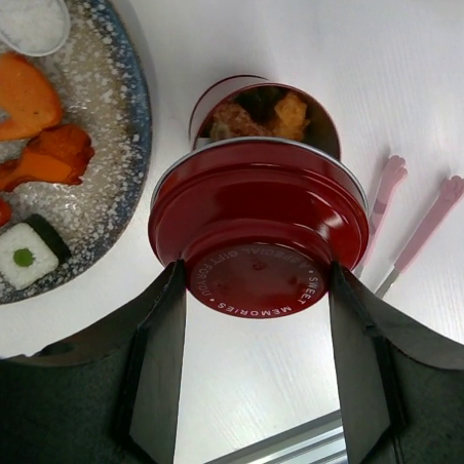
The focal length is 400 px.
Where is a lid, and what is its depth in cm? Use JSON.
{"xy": [258, 213], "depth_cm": 12.8}
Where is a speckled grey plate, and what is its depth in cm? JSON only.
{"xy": [95, 73], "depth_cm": 26.7}
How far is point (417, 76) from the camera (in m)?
0.315
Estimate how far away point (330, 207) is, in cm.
13.0
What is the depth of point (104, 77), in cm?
26.8
